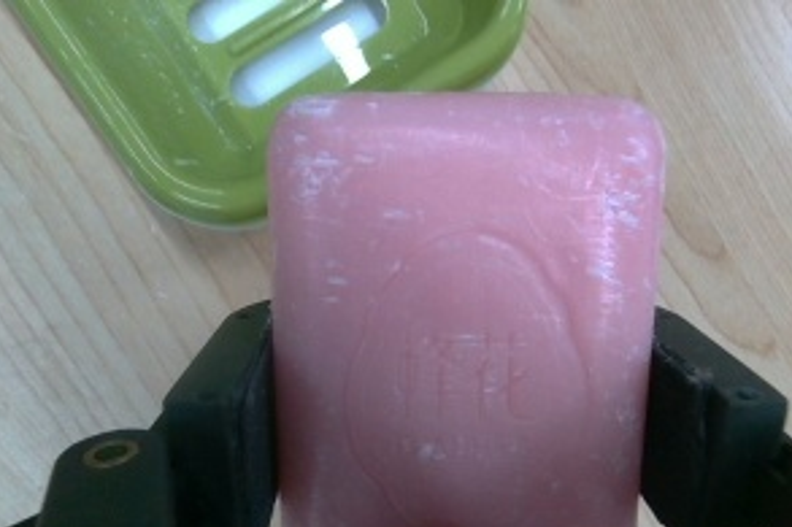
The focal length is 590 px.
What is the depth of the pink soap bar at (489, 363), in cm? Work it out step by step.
Real size ≈ 4.8 cm
Opposite edges: (274, 363), (647, 363)
Size in the image = 647 - 274 = 373 px
Depth = focal length * real size / size in the image = 590 * 4.8 / 373 = 7.6 cm
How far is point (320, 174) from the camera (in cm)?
6.9
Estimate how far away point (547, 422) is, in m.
0.074
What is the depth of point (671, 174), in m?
0.164
